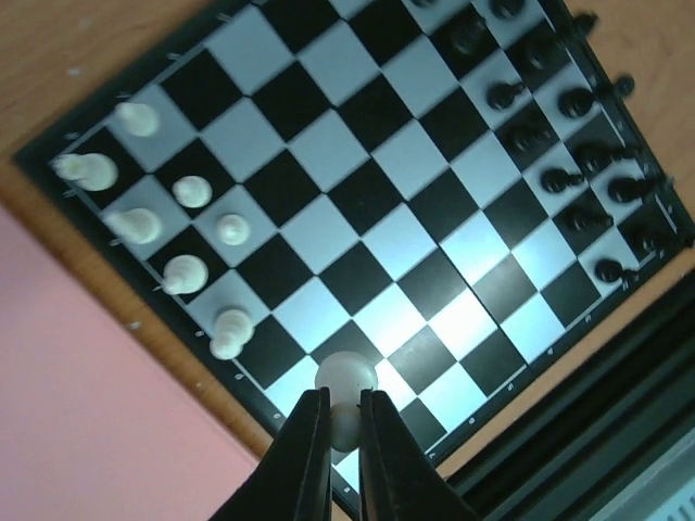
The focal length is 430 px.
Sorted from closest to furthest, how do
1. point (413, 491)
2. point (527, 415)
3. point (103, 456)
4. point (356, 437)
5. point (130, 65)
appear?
point (413, 491)
point (356, 437)
point (130, 65)
point (103, 456)
point (527, 415)

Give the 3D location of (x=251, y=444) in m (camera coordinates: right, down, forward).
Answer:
(-0.055, 0.109, 0.254)

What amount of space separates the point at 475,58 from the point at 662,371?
0.244 m

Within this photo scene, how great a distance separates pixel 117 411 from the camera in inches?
9.35

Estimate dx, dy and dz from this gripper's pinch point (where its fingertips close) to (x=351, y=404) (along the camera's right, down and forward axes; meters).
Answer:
(0.001, -0.002, 0.002)

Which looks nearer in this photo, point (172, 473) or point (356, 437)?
point (356, 437)

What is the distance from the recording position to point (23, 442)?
23.1cm

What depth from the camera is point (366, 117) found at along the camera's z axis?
0.226m

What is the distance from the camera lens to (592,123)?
9.72 inches

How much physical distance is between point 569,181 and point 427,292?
0.343ft

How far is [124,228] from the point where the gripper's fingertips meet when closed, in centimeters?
14.3

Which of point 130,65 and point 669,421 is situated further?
point 669,421

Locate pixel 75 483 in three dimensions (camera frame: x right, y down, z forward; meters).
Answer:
(-0.152, 0.125, 0.238)

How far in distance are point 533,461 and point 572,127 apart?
220 millimetres

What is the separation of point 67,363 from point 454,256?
22.2 centimetres

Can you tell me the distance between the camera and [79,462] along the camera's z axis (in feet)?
0.779

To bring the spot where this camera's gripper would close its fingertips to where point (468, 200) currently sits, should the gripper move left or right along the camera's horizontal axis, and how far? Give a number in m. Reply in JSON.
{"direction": "right", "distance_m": 0.070}

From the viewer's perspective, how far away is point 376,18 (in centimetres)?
22.1

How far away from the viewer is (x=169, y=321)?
22.3 cm

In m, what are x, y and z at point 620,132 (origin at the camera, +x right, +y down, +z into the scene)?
(0.166, -0.078, 0.252)

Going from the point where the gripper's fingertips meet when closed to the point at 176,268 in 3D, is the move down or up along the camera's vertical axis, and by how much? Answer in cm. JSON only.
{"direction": "up", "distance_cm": 3.1}

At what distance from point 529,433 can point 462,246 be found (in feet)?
0.481

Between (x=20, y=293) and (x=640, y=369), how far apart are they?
0.386 meters

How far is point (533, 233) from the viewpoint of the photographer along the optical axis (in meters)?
0.248

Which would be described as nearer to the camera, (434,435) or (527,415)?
(434,435)

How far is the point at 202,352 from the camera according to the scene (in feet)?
0.747

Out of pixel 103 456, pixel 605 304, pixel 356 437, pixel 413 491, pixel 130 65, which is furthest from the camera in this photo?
pixel 605 304
